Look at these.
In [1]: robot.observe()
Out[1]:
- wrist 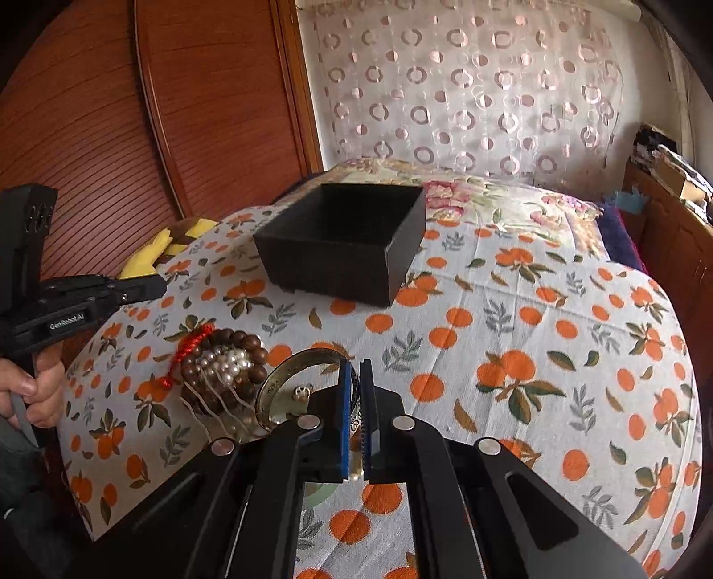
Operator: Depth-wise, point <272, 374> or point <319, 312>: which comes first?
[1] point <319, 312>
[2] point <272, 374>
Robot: 2
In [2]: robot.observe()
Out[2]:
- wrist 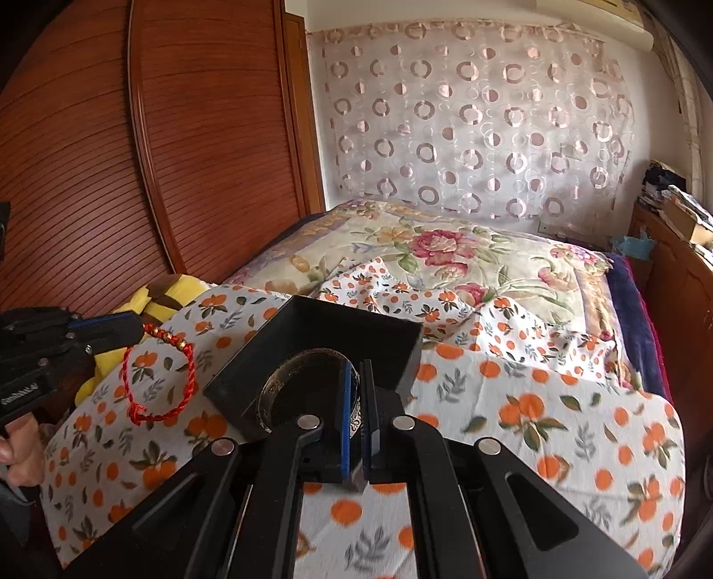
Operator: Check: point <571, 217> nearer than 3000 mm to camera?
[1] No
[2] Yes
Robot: 2
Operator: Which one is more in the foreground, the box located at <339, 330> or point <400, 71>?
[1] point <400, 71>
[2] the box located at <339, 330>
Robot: 2
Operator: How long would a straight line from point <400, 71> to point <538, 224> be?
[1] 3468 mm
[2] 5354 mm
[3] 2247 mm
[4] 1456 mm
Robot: 4
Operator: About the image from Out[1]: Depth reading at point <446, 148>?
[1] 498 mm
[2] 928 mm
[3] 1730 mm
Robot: 3
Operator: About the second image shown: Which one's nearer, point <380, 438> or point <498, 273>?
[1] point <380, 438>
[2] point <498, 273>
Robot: 1
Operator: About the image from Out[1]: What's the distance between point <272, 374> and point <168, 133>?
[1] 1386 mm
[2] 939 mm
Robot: 2
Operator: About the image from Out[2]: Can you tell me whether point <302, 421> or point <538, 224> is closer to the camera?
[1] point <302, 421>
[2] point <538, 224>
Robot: 1
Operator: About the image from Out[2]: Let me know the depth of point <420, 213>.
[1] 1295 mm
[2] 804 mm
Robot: 1
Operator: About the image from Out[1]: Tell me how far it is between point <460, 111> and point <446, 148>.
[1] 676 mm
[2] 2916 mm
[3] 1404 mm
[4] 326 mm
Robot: 4
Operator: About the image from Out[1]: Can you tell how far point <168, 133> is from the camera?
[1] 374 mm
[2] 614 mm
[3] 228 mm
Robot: 2
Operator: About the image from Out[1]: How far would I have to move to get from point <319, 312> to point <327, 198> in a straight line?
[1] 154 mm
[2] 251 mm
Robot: 1
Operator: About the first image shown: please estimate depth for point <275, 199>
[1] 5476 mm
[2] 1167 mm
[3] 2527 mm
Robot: 2
